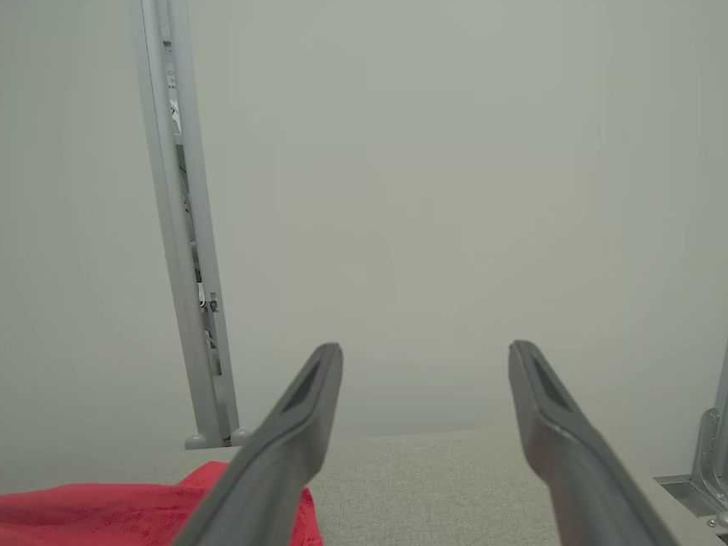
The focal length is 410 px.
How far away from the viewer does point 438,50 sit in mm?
634

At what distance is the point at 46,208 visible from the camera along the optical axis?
2.249 ft

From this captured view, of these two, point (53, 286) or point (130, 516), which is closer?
point (130, 516)

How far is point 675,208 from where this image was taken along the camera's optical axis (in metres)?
0.657

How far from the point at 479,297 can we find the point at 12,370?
78.2 cm

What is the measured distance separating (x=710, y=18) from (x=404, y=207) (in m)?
0.581

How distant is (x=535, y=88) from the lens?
2.088 feet

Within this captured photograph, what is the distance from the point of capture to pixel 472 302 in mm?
707

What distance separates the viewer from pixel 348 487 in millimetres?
394

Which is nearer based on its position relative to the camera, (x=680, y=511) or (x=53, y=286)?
(x=680, y=511)

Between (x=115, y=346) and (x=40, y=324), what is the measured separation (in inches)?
4.61

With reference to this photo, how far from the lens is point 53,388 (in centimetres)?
73.8

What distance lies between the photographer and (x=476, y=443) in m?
0.470

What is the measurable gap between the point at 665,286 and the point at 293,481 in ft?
2.688

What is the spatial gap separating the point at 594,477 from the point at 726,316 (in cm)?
89.1

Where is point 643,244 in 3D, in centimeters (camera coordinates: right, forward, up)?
(48.6, 67.1, 5.1)

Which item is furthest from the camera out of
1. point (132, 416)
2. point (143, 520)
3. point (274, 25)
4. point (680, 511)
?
point (132, 416)

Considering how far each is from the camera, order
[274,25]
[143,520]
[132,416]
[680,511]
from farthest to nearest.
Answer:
[132,416]
[274,25]
[680,511]
[143,520]

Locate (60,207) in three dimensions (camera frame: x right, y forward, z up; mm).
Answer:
(-459, 686, 100)

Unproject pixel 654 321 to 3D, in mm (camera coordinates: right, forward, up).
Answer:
(527, 694, -88)

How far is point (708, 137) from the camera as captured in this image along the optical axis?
63.1 cm

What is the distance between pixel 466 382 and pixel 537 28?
23.39 inches
